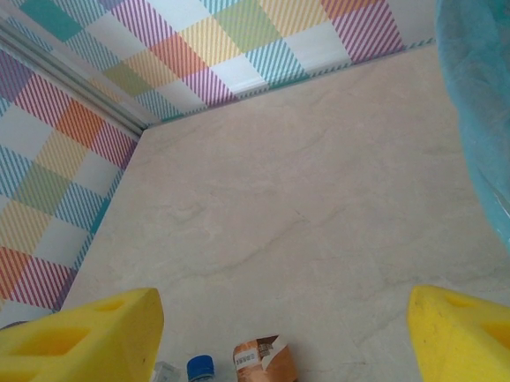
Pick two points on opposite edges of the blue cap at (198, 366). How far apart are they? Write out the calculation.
True span ≈ 3.0 cm
Endpoints: (187, 370), (213, 363)
Span in pixels = √((213 − 187)² + (370 − 363)²) = 27 px
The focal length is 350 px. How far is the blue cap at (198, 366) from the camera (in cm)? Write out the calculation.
Distance from the camera = focal length × true span ÷ span in pixels = 350 × 3.0 ÷ 27 = 38.9 cm
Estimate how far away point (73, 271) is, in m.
0.77
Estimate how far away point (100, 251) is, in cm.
70.6
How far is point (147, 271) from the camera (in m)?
0.59
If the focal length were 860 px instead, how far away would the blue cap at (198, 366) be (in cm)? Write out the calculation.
Distance from the camera = focal length × true span ÷ span in pixels = 860 × 3.0 ÷ 27 = 95.6 cm
